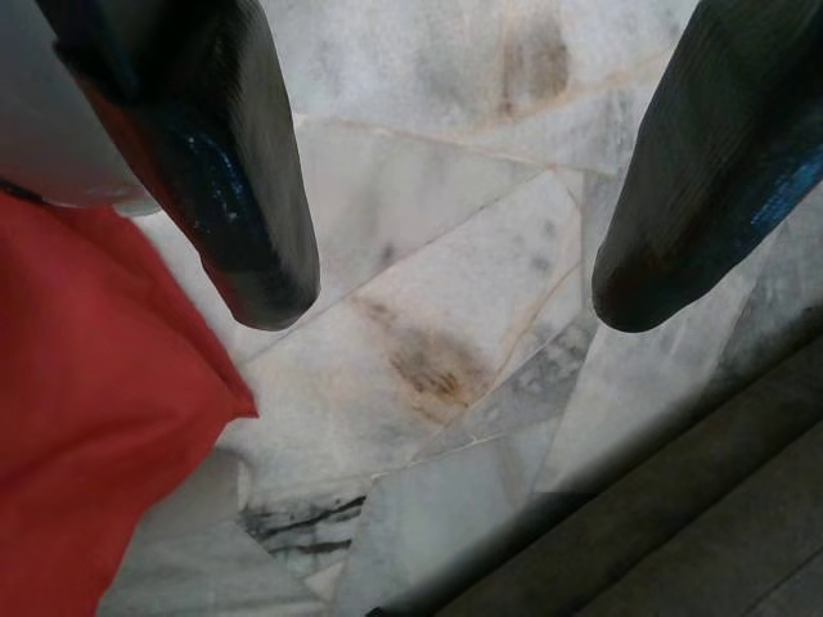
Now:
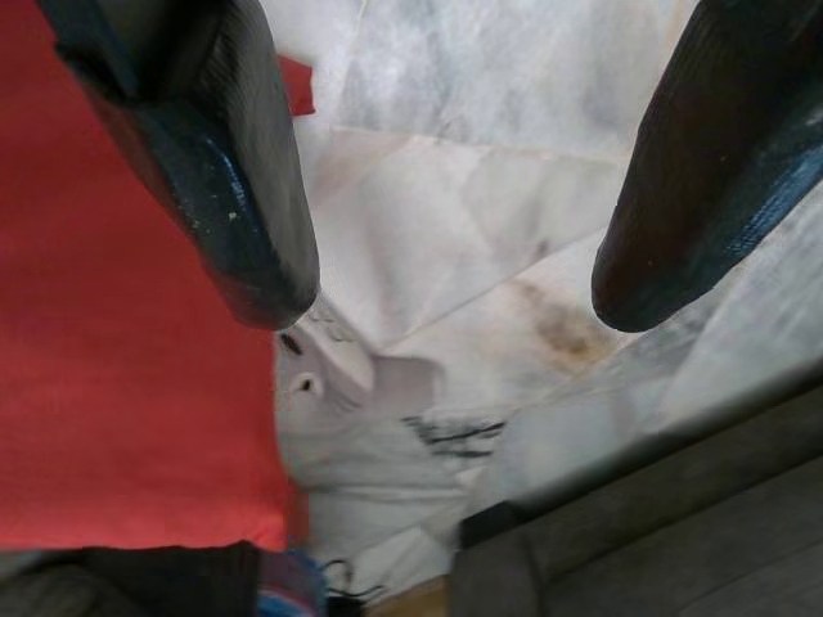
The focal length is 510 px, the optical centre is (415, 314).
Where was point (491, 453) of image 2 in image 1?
[351, 541]
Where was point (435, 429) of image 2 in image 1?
[269, 517]
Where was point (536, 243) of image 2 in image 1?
[379, 247]
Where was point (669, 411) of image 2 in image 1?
[562, 462]
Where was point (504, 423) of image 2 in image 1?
[364, 498]
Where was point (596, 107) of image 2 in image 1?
[432, 73]
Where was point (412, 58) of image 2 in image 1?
out of view
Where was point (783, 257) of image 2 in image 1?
hidden
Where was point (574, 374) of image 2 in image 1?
[445, 422]
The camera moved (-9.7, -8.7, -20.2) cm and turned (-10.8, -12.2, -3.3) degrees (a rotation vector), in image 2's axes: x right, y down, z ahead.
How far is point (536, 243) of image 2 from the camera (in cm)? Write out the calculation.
In image 1: (379, 247)
Lens distortion: small
With the camera's turn undone = (379, 247) rotated by (10.8, 12.2, 3.3) degrees = (496, 145)
Shift in y = 145 - 243 = -98 px
Pixels from centre = 145 - 314 = -169 px
Depth = (focal length · move down - pixels from centre · move ahead) / shift = (510 · (-8.7) - (-169) · (-20.2)) / (-98) = (-4437 - 3413.8) / (-98) = -7850.8 / (-98) = 80.1 cm
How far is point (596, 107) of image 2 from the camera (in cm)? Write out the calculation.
In image 1: (432, 73)
Lens distortion: small
With the camera's turn undone = (432, 73) rotated by (10.8, 12.2, 3.3) degrees = (572, -65)
Shift in y = -65 - 107 = -172 px
Pixels from centre = -65 - 314 = -379 px
Depth = (focal length · move down - pixels from centre · move ahead) / shift = (510 · (-8.7) - (-379) · (-20.2)) / (-172) = (-4437 - 7655.8) / (-172) = -12092.8 / (-172) = 70.3 cm
